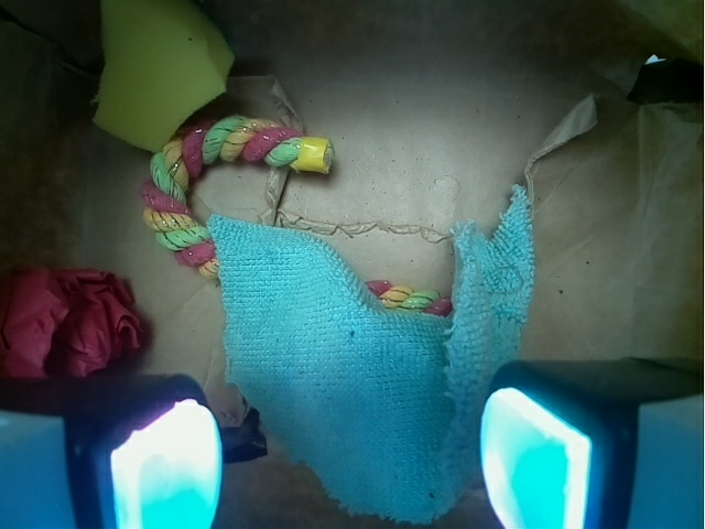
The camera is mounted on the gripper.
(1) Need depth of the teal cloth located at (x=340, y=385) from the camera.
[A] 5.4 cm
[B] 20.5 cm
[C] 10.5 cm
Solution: [C] 10.5 cm
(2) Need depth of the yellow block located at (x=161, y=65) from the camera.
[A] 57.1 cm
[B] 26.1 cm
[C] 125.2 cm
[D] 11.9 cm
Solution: [D] 11.9 cm
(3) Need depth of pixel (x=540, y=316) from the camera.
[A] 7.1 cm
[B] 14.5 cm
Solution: [B] 14.5 cm
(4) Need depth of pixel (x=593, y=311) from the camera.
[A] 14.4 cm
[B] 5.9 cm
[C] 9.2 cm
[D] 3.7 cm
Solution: [A] 14.4 cm
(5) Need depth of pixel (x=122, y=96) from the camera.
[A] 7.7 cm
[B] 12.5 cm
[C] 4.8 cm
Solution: [B] 12.5 cm
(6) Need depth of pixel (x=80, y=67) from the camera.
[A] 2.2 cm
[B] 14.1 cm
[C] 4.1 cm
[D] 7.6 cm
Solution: [B] 14.1 cm
